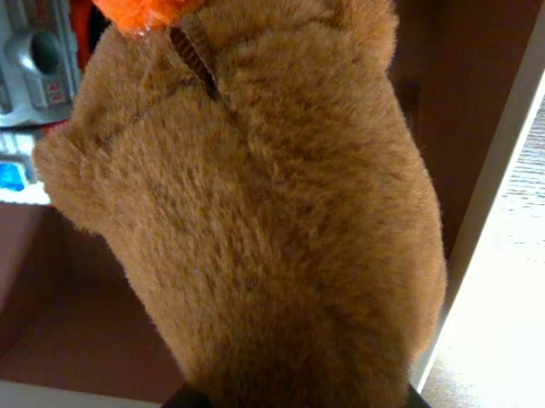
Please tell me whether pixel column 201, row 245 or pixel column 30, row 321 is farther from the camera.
Pixel column 30, row 321.
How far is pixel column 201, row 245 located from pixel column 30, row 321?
Approximately 7.2 in.
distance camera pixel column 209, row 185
Approximately 2.7 in.
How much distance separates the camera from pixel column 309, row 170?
Approximately 2.7 in.
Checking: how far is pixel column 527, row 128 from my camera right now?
Approximately 3.3 in.
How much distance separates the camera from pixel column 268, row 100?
Approximately 2.7 in.
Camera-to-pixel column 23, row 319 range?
Approximately 7.7 in.
